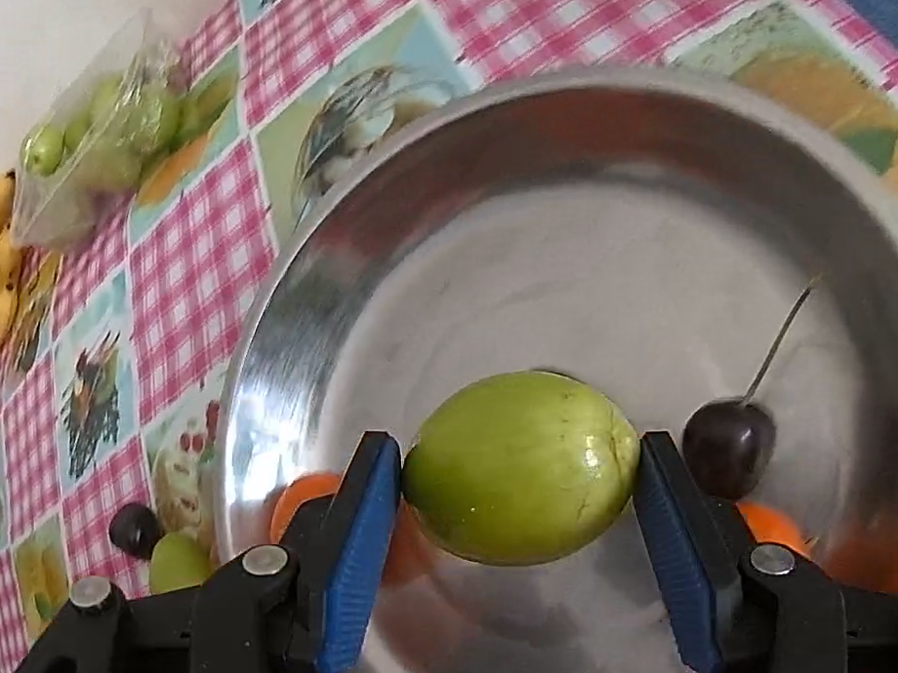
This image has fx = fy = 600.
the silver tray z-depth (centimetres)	19
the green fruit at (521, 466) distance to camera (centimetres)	10
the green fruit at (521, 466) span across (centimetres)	4
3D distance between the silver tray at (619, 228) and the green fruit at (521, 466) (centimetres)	11
